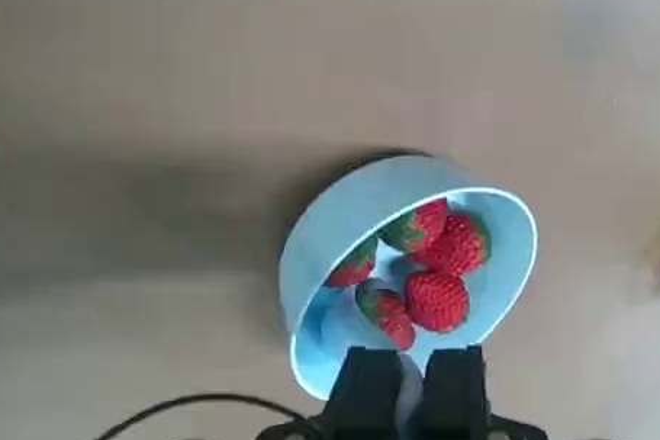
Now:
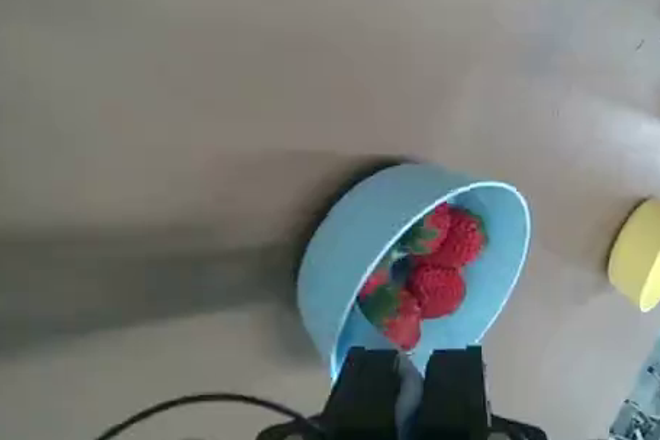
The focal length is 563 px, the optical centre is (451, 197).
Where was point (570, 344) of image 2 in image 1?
[621, 347]
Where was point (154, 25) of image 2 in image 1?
[98, 7]
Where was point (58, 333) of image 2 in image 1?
[24, 299]
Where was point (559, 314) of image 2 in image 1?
[606, 316]
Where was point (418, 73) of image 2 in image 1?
[419, 60]
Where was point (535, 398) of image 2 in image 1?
[577, 397]
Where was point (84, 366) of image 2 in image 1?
[55, 331]
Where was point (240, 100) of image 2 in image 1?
[203, 85]
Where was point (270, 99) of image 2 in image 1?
[239, 84]
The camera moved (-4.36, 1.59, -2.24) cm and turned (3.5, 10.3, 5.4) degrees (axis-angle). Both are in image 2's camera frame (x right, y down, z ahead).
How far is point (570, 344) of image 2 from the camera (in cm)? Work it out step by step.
Match in image 1: (621, 347)
Lens distortion: small
Without the rotation = (621, 347) rotated by (-3.5, -10.3, -5.4) degrees = (532, 366)
Disparity in x = 532 - 570 = -38 px
Pixels from centre = 532 - 451 = 81 px
Depth = (focal length · move right - pixels from centre · move ahead) / disparity = (563 · (-4.36) - 81 · (-2.24)) / (-38) = (-2454.68 - (-181.44)) / (-38) = -2273.24 / (-38) = 59.8 cm
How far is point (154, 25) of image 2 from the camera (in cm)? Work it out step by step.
Match in image 1: (98, 7)
Lens distortion: small
Without the rotation = (98, 7) rotated by (-3.5, -10.3, -5.4) degrees = (-72, 63)
Disparity in x = -72 - 154 = -226 px
Pixels from centre = -72 - 451 = -523 px
Depth = (focal length · move right - pixels from centre · move ahead) / disparity = (563 · (-4.36) - (-523) · (-2.24)) / (-226) = (-2454.68 - 1171.52) / (-226) = -3626.2 / (-226) = 16.0 cm
